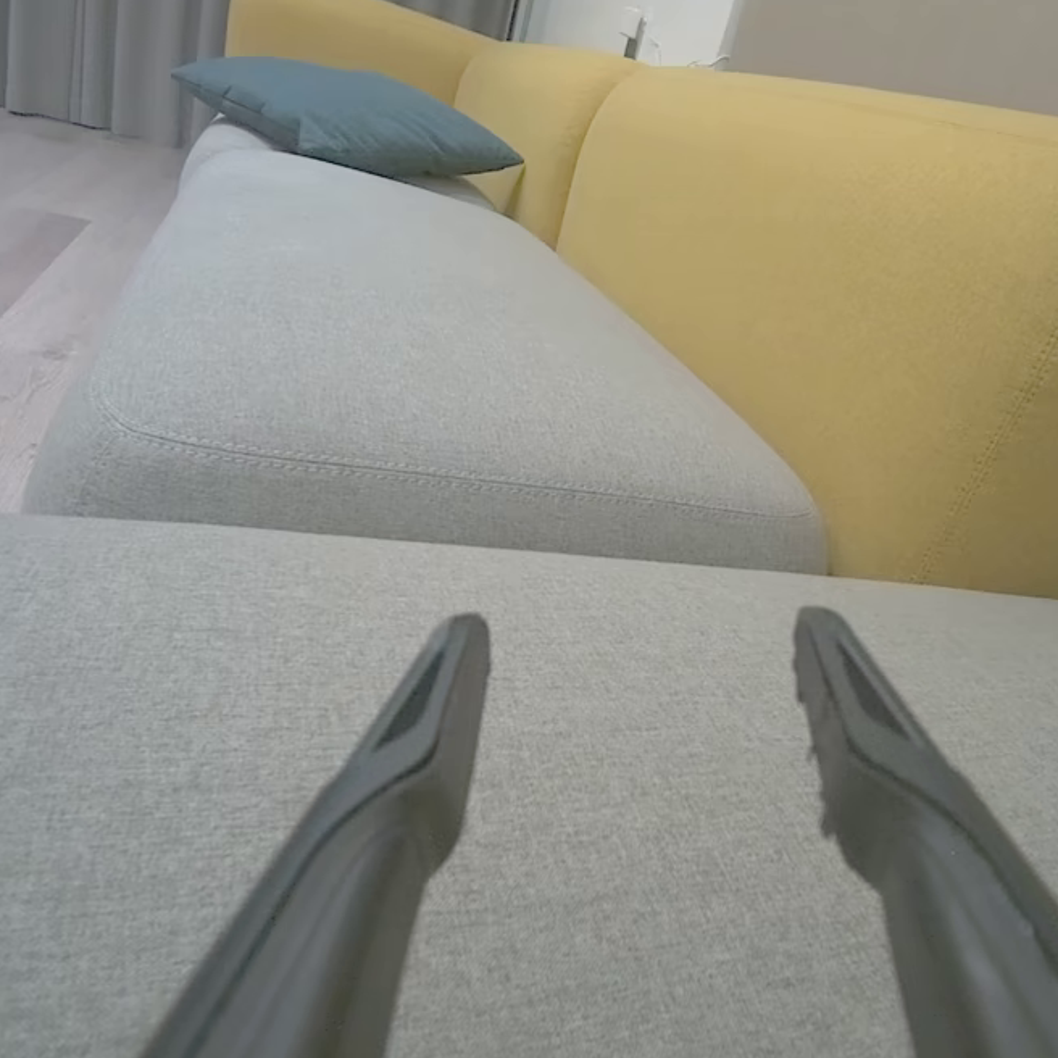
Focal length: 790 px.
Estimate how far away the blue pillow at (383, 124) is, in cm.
146.6
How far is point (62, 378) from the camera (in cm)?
112.4
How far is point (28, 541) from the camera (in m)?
0.277
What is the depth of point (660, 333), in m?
1.046
